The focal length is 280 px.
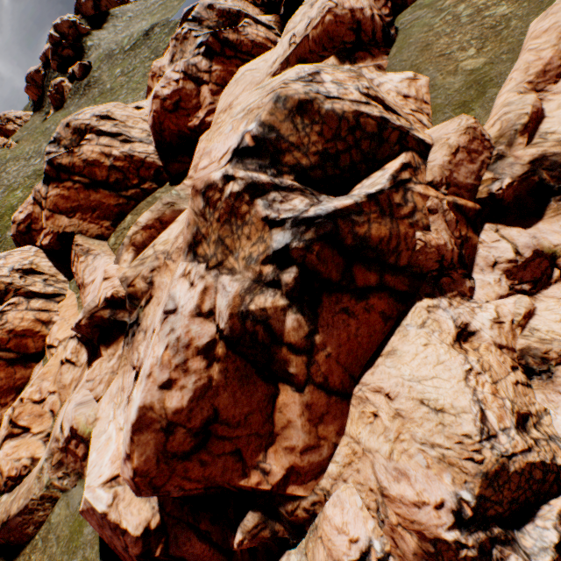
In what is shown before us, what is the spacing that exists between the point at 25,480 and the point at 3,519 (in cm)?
170

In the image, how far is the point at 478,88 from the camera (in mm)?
13078

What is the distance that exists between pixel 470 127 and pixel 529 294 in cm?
581

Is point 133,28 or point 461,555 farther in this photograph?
point 133,28

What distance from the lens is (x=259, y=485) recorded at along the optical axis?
8039 millimetres

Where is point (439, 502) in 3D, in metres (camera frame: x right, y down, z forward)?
(3.13, 4.37, 5.52)

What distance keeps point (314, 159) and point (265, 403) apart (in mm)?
7709

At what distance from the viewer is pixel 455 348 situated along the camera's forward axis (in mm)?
7176

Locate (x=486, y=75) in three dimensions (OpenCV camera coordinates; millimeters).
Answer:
(9665, -9583, 13133)

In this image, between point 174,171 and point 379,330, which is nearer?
point 379,330

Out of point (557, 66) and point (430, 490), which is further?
point (557, 66)

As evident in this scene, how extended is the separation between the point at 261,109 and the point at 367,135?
3.59 m

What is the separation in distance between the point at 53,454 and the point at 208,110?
2560cm

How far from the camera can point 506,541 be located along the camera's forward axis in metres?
5.32

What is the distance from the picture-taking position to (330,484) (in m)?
7.52

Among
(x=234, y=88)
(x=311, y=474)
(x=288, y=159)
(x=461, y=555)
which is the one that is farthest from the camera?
(x=234, y=88)

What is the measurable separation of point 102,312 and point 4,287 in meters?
12.9

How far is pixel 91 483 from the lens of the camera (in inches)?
423

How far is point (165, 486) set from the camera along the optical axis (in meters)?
8.07

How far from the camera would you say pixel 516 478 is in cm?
551

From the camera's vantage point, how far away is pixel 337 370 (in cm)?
774

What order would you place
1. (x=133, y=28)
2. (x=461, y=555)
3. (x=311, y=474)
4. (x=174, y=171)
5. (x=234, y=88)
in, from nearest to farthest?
(x=461, y=555) < (x=311, y=474) < (x=234, y=88) < (x=174, y=171) < (x=133, y=28)

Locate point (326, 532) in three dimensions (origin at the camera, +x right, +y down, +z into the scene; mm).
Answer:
(1143, 6261, 6969)
